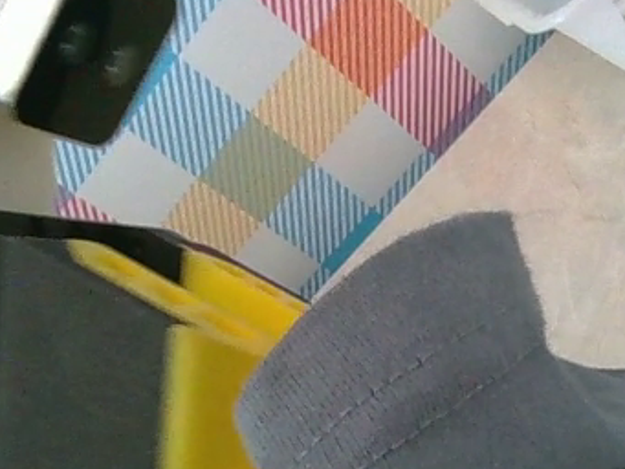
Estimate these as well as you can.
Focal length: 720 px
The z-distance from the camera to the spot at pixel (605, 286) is 46 cm.
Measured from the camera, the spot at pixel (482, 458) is 7 cm away.
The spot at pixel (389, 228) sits 72 cm from the camera.
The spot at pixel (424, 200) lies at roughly 70 cm from the camera.
